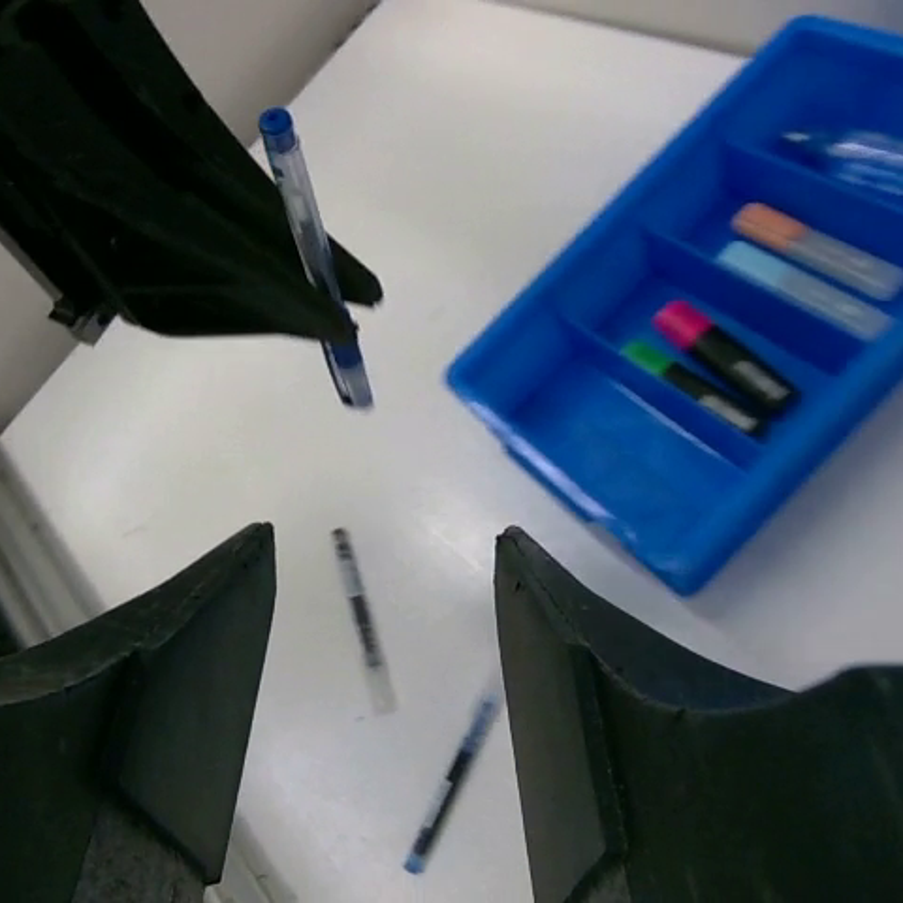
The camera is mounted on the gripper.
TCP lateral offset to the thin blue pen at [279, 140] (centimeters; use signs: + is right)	-3
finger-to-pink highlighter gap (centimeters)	41
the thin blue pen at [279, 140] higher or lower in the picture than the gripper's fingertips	higher
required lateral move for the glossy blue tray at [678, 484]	right
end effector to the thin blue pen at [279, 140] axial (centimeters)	9
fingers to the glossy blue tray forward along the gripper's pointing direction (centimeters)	21
